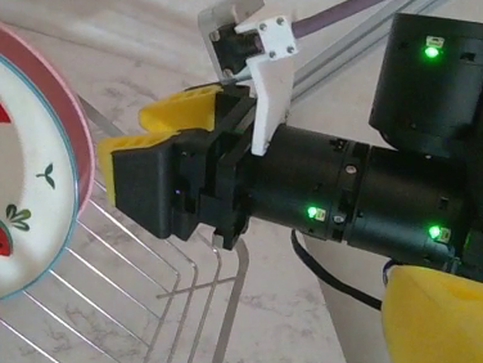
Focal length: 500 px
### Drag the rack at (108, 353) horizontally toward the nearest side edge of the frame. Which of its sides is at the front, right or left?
left

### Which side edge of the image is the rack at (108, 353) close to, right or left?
left

